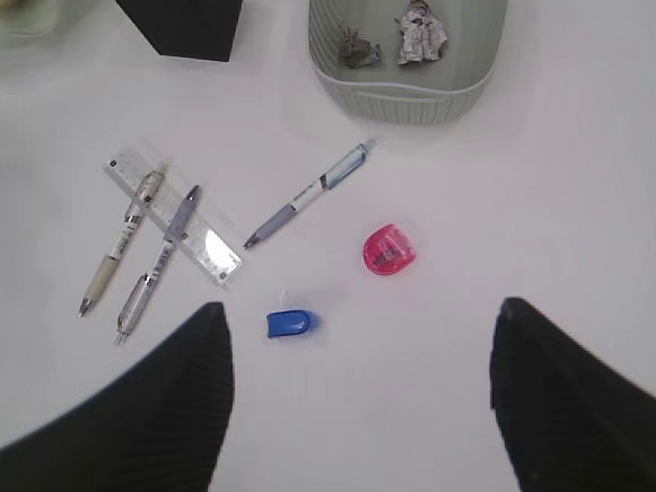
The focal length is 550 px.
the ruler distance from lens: 49 centimeters
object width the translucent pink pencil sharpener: 4 centimeters
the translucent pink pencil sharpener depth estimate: 46 centimeters
